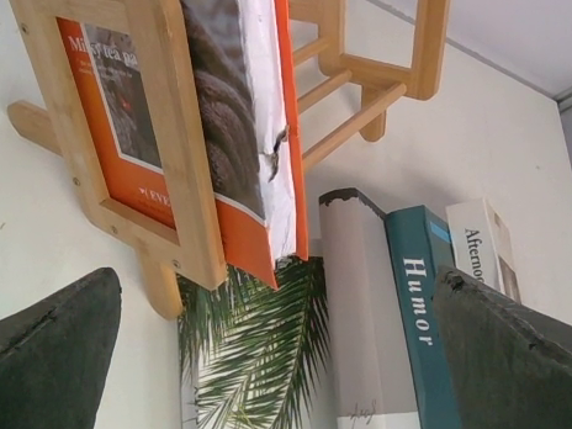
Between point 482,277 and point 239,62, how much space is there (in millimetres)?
396

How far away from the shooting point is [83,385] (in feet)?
0.391

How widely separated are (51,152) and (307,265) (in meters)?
0.245

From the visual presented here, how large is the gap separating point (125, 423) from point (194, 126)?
248 mm

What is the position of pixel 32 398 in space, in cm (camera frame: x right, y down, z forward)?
(-4.6, 3.3, 9.5)

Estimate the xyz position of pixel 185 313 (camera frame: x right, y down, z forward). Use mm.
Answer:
(-84, 83, 442)

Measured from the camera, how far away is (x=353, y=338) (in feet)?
1.351

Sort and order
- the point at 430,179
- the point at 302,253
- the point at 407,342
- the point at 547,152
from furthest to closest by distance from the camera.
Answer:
the point at 547,152 → the point at 430,179 → the point at 407,342 → the point at 302,253

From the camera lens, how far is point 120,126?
0.359 m

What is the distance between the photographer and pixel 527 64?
935 mm

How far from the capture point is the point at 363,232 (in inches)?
17.80

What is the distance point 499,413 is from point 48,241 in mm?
387

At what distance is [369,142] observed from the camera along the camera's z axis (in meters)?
0.657

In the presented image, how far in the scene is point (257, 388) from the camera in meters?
0.430

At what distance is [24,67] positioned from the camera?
0.450 m

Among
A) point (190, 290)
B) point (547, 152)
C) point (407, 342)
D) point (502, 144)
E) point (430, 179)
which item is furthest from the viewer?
point (547, 152)

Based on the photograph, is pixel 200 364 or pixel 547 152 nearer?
pixel 200 364

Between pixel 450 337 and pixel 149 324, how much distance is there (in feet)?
1.136

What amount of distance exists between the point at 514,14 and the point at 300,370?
26.48 inches

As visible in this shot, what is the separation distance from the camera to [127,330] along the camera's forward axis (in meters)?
0.426

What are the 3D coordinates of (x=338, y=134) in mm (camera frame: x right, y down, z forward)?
(49, -75, 501)

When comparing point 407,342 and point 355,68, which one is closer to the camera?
point 407,342

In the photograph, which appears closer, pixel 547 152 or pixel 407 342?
pixel 407 342
